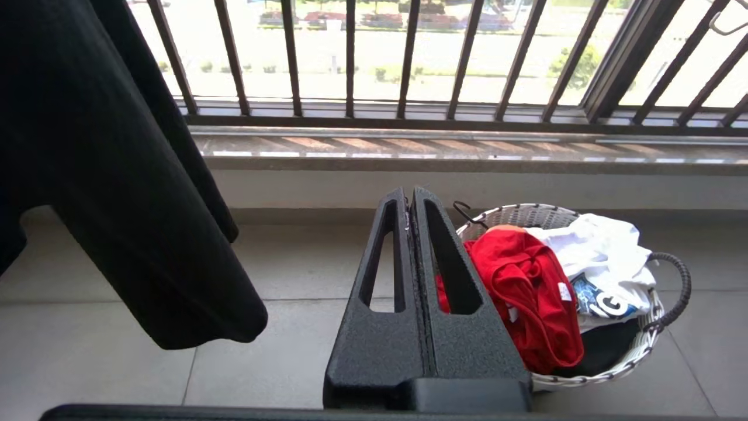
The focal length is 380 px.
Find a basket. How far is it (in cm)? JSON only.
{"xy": [528, 215], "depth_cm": 79.2}
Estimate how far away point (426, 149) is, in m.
0.962
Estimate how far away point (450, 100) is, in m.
0.927
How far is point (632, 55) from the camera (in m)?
0.874
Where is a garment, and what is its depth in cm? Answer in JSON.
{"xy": [518, 266], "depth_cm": 57.8}
